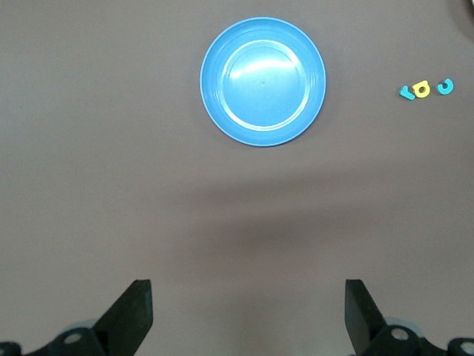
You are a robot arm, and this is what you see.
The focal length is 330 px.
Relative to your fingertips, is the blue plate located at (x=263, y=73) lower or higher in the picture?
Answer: In the picture, the blue plate located at (x=263, y=73) appears higher than the fingertips.
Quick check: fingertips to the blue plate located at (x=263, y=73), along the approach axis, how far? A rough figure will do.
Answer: Close to 38 cm.
